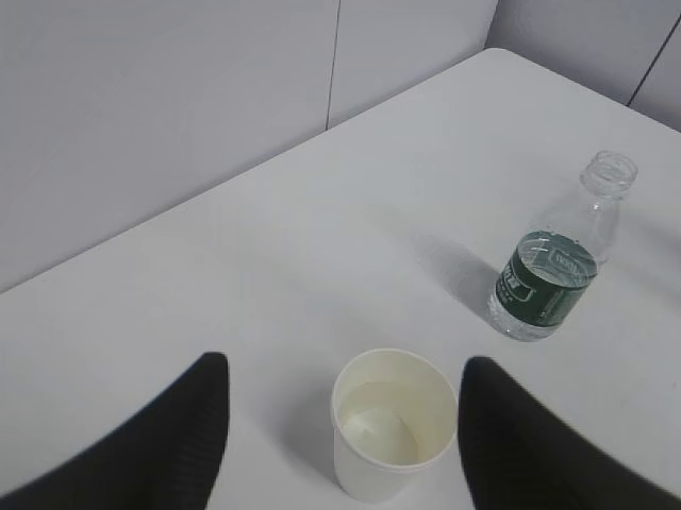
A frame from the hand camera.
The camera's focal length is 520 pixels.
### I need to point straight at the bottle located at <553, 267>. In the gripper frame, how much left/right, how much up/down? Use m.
Shift 0.16m right and 0.09m down.

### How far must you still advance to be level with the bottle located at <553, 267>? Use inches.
Approx. 11in.

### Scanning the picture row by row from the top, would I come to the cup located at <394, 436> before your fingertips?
No.

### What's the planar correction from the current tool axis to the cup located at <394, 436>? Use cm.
Move 3cm right and 19cm down.

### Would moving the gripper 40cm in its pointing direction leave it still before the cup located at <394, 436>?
No

